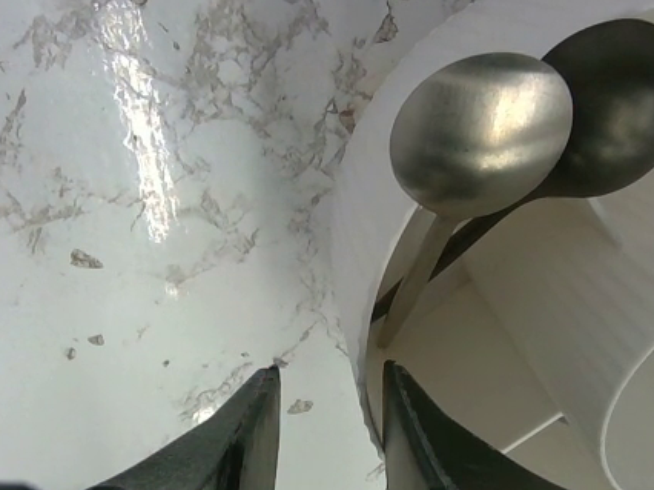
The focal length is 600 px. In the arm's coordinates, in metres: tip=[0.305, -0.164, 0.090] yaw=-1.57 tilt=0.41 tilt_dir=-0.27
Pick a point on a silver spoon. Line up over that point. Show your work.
Silver spoon: pixel (482, 131)
Spot straight below the gripper: (305, 252)
Offset right in the picture ≈ 0.026 m
Offset up in the picture ≈ 0.063 m
Picture right, in the arm's axes = (cos(yaw), sin(yaw)) = (cos(-1.57), sin(-1.57)) = (0.001, -1.000)
Picture up, in the arm's axes = (-sin(yaw), cos(yaw)) = (1.000, 0.001)
Move = offset right × picture right + offset up × picture up = 0.026 × (0.001, -1.000) + 0.063 × (1.000, 0.001) = (0.063, -0.026) m
Goal = tip + move = (0.305, -0.164) + (0.063, -0.026) = (0.368, -0.190) m
Length of the move = √(0.063² + (-0.026)²) = 0.068 m
Lined up before the move (within 0.02 m)? 0.068 ≥ 0.02, so no
